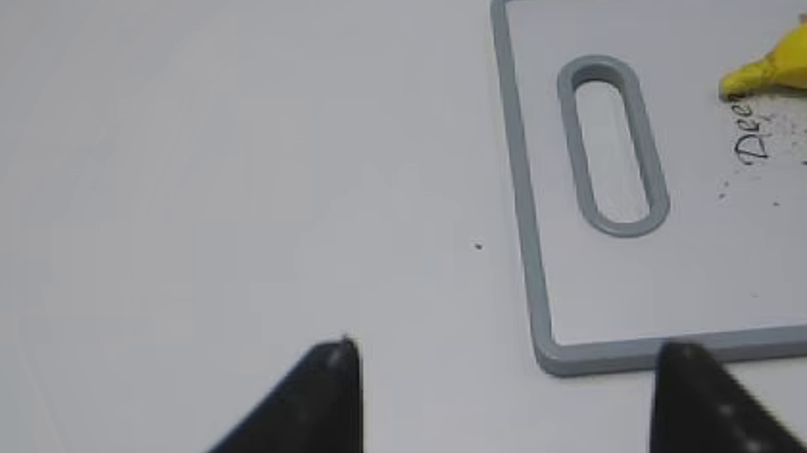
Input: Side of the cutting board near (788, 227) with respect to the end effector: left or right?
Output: right
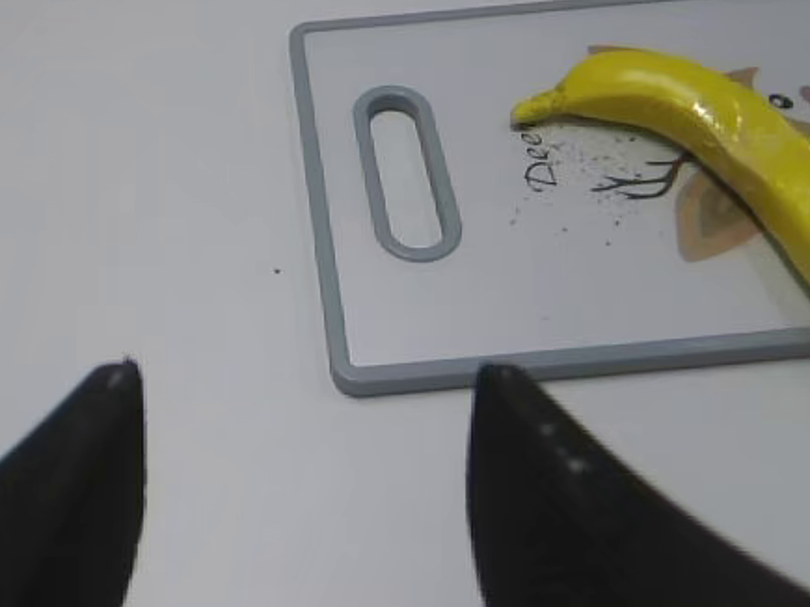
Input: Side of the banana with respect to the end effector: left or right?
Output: right
